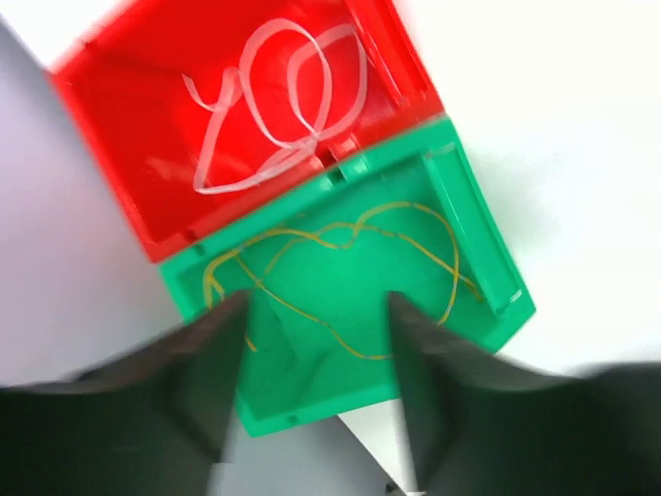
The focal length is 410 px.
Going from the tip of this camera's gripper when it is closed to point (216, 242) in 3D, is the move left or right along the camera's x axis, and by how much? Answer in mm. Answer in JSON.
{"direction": "left", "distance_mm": 57}

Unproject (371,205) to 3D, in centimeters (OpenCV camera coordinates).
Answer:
(2.5, -3.2, 26.6)

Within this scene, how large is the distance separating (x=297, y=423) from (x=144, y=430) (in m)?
0.180

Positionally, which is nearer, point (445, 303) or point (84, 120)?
point (84, 120)

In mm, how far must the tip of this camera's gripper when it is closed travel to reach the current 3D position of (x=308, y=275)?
143

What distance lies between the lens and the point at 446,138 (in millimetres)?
210

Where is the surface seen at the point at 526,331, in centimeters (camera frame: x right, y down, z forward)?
(12.5, 5.0, 26.0)

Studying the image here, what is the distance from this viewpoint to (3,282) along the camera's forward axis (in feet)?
0.702

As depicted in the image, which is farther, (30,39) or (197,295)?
(30,39)

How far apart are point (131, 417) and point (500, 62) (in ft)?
0.801

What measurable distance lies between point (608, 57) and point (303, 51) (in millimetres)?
170

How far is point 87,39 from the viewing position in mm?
208

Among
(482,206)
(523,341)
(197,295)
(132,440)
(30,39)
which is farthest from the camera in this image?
(30,39)

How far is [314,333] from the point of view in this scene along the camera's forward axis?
0.984 ft

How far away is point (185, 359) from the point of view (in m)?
0.085

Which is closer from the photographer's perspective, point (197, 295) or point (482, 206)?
point (482, 206)

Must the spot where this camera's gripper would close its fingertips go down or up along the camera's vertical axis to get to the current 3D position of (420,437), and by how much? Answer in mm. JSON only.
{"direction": "down", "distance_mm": 25}

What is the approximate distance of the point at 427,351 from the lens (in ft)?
0.289

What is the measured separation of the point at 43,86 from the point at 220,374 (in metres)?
0.344

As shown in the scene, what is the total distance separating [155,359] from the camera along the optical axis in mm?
85

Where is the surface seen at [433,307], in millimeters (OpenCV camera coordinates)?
(67, 36, 272)

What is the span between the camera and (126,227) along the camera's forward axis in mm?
302

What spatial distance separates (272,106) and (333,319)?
15.3 cm

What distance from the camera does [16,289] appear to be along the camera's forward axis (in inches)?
8.51

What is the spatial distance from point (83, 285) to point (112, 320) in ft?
0.092

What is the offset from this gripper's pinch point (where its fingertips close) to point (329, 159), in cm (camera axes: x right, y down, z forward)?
(0.4, -6.0, 3.9)

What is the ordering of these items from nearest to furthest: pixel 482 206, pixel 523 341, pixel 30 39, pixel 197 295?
1. pixel 482 206
2. pixel 197 295
3. pixel 523 341
4. pixel 30 39
